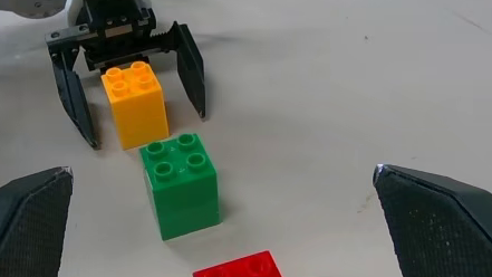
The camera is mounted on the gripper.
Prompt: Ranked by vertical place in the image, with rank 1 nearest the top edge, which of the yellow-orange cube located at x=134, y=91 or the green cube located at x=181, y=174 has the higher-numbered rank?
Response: The green cube

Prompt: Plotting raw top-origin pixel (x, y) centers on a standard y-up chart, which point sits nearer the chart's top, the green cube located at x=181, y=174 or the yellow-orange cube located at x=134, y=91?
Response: The green cube

